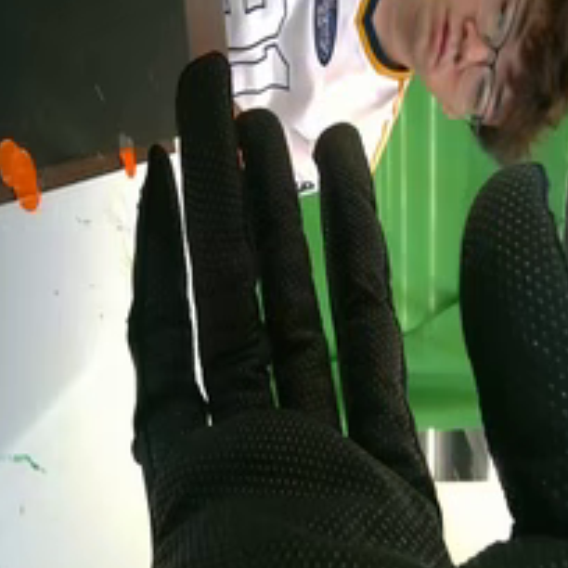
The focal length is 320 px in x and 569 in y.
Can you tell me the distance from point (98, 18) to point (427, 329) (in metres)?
1.353

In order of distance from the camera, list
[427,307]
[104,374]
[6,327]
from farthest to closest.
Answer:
[427,307]
[104,374]
[6,327]

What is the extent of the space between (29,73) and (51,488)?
0.403 feet

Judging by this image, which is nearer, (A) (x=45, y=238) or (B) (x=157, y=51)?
(A) (x=45, y=238)

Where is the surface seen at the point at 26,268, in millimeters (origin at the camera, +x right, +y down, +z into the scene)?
(-129, -4, 156)

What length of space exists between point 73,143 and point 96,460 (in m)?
0.110

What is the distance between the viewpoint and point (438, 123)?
120.9 cm

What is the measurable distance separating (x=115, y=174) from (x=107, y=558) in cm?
14.3

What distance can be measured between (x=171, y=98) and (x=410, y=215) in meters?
1.176

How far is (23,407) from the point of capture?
0.154 meters

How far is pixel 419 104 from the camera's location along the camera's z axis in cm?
121.1

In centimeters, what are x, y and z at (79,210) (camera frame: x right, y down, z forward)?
(-12.2, -2.5, 18.6)

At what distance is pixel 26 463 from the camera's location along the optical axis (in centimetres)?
15.5

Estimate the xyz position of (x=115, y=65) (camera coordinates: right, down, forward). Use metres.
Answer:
(-0.119, -0.087, 0.219)

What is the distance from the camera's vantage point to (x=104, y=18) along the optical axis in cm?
21.0

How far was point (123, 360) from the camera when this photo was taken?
0.719 feet

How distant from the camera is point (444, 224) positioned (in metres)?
1.263

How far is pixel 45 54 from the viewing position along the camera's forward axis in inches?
6.63

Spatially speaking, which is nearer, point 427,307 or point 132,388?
point 132,388

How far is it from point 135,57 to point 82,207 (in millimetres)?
88

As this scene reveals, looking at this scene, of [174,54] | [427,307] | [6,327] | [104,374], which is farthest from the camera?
[427,307]

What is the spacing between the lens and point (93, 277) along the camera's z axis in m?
0.196

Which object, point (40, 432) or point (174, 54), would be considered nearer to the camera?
point (40, 432)
